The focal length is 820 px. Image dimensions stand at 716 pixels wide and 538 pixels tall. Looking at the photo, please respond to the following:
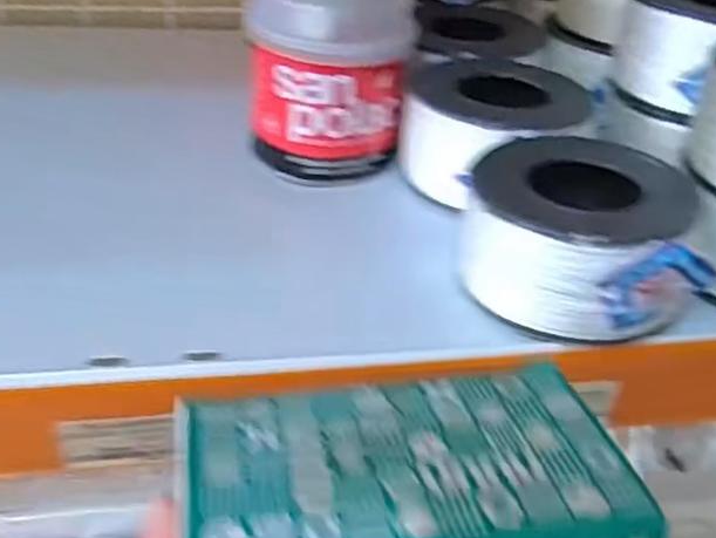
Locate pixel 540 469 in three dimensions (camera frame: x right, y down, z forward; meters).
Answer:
(0.034, 0.037, 0.151)

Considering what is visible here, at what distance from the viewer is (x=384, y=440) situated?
15.8cm

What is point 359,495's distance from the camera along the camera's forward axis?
14.4 centimetres

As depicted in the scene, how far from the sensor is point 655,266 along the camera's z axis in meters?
0.256

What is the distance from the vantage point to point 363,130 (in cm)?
36.5

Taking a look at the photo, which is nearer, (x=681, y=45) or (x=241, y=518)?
(x=241, y=518)

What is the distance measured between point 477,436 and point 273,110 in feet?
0.782

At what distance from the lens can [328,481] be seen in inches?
5.78

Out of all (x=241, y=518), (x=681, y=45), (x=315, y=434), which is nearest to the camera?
(x=241, y=518)

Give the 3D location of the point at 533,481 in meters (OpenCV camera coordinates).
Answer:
(0.032, 0.039, 0.149)

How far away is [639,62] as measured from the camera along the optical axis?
35.9 cm

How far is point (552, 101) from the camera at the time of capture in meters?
0.360

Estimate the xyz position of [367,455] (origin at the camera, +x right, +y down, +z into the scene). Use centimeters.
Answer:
(0.2, 3.5, 15.4)

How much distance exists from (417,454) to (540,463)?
23 millimetres

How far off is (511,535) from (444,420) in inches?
1.24

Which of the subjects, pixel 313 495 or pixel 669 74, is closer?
pixel 313 495

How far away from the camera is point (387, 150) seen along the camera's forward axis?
0.380m

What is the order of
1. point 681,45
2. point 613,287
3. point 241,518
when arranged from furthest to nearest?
point 681,45
point 613,287
point 241,518

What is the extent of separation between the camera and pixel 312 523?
0.138m

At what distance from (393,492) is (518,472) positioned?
2.4 cm

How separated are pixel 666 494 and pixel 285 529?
0.346 m
